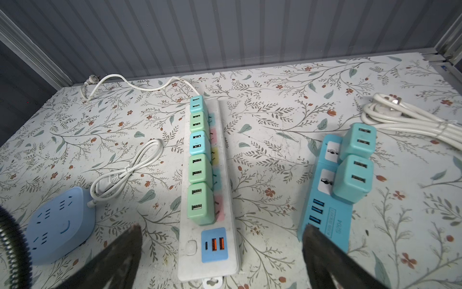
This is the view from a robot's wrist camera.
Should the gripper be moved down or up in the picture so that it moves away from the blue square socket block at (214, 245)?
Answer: up
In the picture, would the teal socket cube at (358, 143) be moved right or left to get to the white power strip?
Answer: left
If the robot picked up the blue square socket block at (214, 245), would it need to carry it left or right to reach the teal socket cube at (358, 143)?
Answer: right
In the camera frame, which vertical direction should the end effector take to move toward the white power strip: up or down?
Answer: down
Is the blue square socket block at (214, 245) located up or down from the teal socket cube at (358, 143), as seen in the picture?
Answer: down
